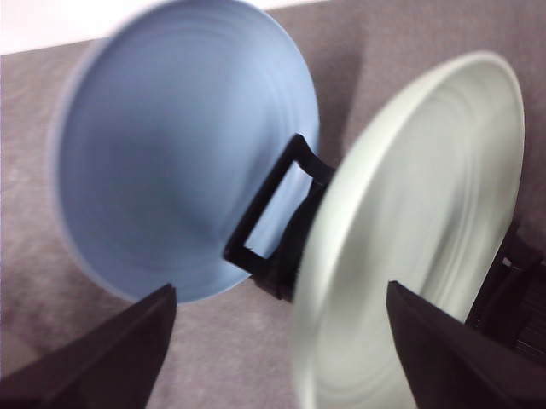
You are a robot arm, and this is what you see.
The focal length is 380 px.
<question>If you measured straight from the point at (286, 294) to the point at (485, 250) with a ruler, what would you get, in cm? Format: JSON</question>
<answer>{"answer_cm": 14.2}</answer>
<question>How far is the point at (254, 77) to the point at (195, 42), in cm? Format: JSON</question>
<answer>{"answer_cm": 5.4}</answer>
<question>The point at (198, 144) to the point at (183, 200), how far, in cm? Format: JSON</question>
<answer>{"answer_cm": 4.1}</answer>
<question>Find the depth of the point at (254, 77). In cm, please. Format: JSON</question>
<answer>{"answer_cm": 27.9}</answer>
<question>Which one is closer up, the point at (183, 200) or the point at (400, 186)? Format: JSON</question>
<answer>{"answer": "point at (400, 186)"}</answer>
<question>What depth does the camera see the point at (195, 42) at, in cm? Format: JSON</question>
<answer>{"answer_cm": 23.8}</answer>
<question>Of the point at (485, 250) and the point at (286, 294), is the latter farther from the camera? Format: JSON</question>
<answer>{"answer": true}</answer>
<question>What's the depth of the point at (198, 144) in this frame, in cm? Format: JSON</question>
<answer>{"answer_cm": 26.8}</answer>
